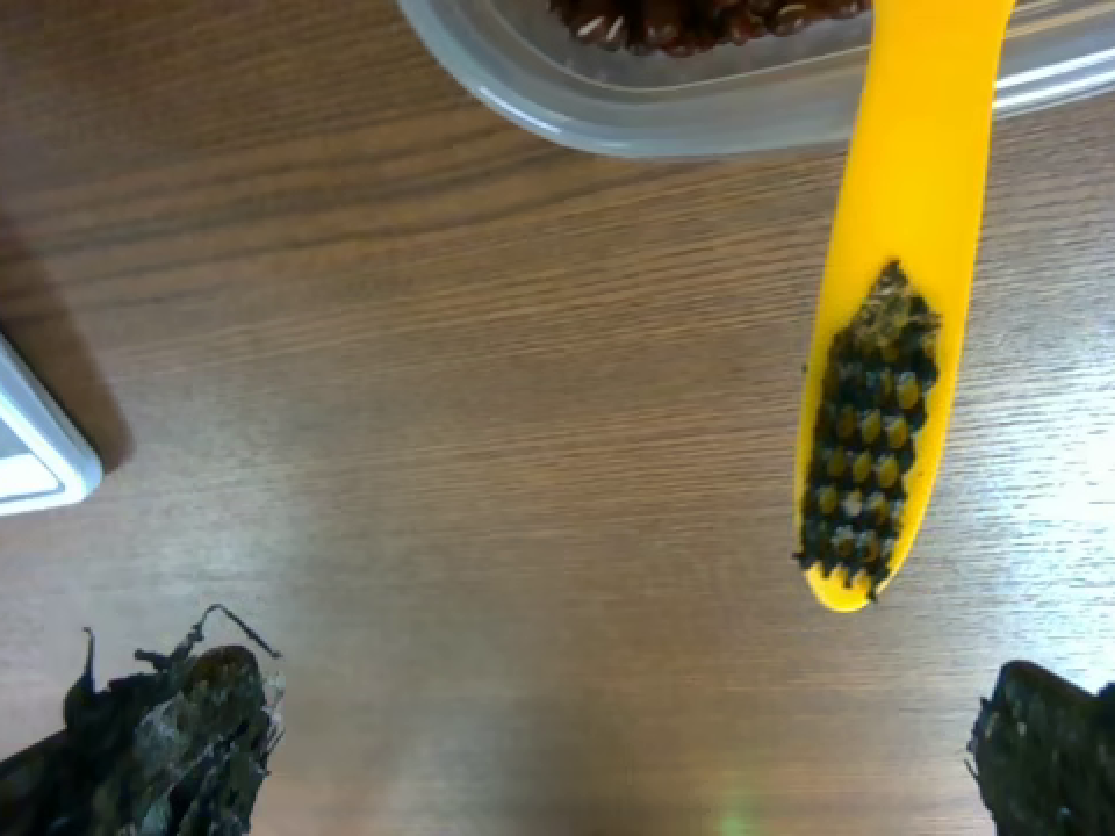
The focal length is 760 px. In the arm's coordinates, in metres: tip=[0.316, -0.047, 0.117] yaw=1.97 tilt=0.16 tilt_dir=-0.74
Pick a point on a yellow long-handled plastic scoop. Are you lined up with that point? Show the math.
Yellow long-handled plastic scoop: pixel (888, 321)
Spot straight below the gripper: (702, 328)
Gap right in the picture ~ 0.029 m
Gap up in the picture ~ 0.039 m
Picture right, in the arm's axes = (cos(yaw), sin(yaw)) = (cos(1.97), sin(1.97)) = (-0.389, 0.921)
Picture up, in the arm's axes = (-sin(yaw), cos(yaw)) = (-0.921, -0.389)
Move = gap right * picture right + gap up * picture up = 0.029 * (-0.389, 0.921) + 0.039 * (-0.921, -0.389) = (-0.047, 0.012) m
New position = tip + move = (0.316, -0.047) + (-0.047, 0.012) = (0.269, -0.035) m
Distance to move = sqrt((-0.047)**2 + 0.012**2) = 0.049 m
Lined up (within 0.02 m)? 0.049 >= 0.02, so no
